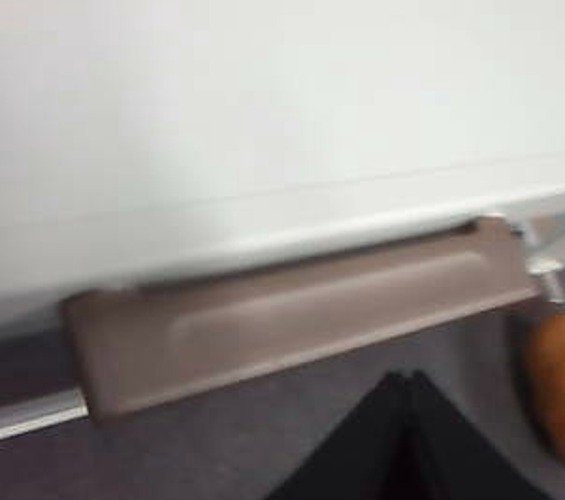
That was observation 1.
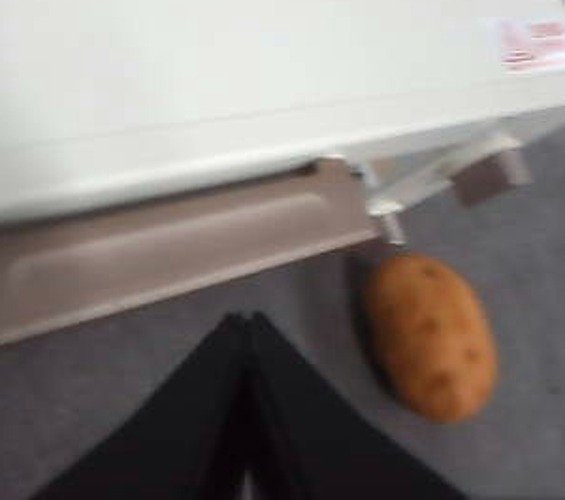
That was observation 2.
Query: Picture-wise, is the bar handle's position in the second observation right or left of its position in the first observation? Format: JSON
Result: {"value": "left"}
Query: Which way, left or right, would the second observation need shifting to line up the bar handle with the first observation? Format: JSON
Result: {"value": "right"}
